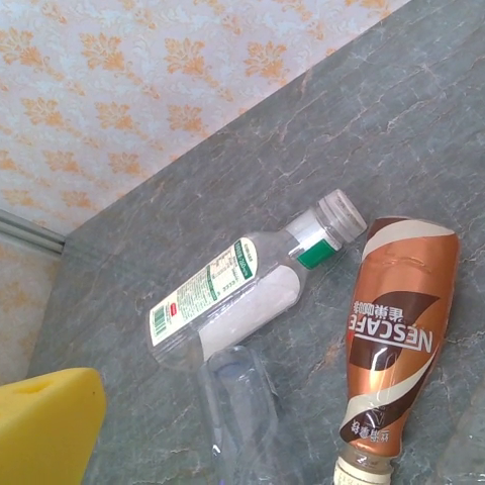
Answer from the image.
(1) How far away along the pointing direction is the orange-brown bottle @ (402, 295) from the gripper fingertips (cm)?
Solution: That'd be 12cm.
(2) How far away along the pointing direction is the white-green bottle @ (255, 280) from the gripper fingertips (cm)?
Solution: That'd be 18cm.
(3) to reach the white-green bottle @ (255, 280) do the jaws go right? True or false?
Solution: false
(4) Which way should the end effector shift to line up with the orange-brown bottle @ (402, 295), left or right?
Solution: Right for the orange-brown bottle @ (402, 295).
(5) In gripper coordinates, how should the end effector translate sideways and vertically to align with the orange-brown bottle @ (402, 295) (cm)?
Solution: It's 6cm to the right and 5cm down.
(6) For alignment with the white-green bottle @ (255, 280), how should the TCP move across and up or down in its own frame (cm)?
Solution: Go 3cm to the left and 8cm down.
